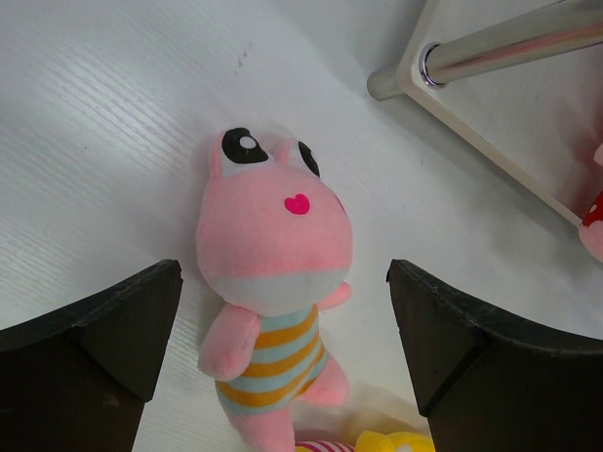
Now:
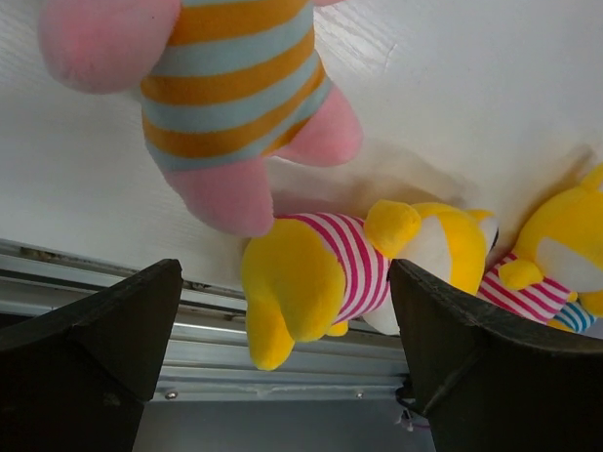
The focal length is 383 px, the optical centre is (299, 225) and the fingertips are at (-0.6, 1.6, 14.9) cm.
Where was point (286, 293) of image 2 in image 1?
out of view
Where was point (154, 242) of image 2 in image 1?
out of view
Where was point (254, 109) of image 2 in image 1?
[287, 378]
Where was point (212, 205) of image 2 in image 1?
[258, 438]
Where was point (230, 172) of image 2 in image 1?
[271, 416]
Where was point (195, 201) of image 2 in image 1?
[248, 435]
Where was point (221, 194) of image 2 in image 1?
[265, 431]
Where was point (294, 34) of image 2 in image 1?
[310, 336]
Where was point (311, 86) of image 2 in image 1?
[317, 358]
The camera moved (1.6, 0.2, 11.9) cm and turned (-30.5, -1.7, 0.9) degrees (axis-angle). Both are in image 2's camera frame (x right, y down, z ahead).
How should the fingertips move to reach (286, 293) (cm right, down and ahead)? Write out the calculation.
Match in image 1: out of view, so can't triangulate
Depth by eye: about 20.3 cm
Right of the camera = (x - centre x) * depth / focal length = (286 - 299) * 20.3 / 383 = -0.7 cm
Down from the camera = (y - centre y) * depth / focal length = (293 - 225) * 20.3 / 383 = 3.6 cm
From the fingertips = (right, down, depth) - fingertips = (-0.7, 3.6, 20.3) - (-0.6, 1.6, 14.9) = (-0.1, 2.0, 5.4) cm
Is that point where the fingertips would close? no
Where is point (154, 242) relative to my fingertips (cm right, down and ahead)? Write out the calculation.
Match in image 1: out of view, so can't triangulate
Depth by eye: about 22.9 cm
Right of the camera = (x - centre x) * depth / focal length = (154 - 299) * 22.9 / 383 = -8.7 cm
Down from the camera = (y - centre y) * depth / focal length = (242 - 225) * 22.9 / 383 = 1.0 cm
From the fingertips = (right, down, depth) - fingertips = (-8.7, 1.0, 22.9) - (-0.6, 1.6, 14.9) = (-8.1, -0.6, 8.0) cm
Is that point where the fingertips would close? no
